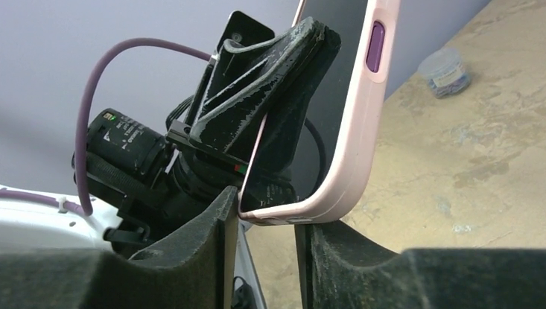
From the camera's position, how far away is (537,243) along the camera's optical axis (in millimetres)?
277

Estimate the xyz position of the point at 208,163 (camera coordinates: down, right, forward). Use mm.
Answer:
(6, -40, 198)

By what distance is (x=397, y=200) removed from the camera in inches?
16.72

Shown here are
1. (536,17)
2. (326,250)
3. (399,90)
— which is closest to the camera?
(326,250)

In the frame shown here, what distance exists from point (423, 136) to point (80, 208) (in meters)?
0.447

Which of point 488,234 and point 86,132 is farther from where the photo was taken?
point 488,234

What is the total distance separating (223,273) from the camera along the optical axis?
0.091m

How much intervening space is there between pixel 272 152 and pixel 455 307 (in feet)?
0.355

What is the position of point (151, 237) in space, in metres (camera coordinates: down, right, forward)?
(0.068, -0.100, 0.263)

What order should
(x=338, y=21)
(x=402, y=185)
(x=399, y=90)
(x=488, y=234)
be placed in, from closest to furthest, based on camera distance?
1. (x=338, y=21)
2. (x=488, y=234)
3. (x=402, y=185)
4. (x=399, y=90)

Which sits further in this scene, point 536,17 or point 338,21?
point 536,17

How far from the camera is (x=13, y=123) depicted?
21.04 inches

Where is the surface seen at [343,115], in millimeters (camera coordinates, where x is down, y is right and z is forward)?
(-11, 20, 92)

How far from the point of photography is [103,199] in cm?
25.7

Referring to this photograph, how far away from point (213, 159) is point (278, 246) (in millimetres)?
376

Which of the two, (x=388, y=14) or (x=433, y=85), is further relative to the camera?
(x=433, y=85)

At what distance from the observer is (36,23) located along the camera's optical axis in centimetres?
50.1

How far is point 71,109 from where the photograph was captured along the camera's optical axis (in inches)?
21.45

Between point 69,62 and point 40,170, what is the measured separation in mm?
198

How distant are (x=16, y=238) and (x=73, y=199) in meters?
0.056

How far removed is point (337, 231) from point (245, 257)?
510 millimetres

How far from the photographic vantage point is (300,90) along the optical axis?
0.445 feet

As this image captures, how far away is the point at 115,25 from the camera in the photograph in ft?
1.726
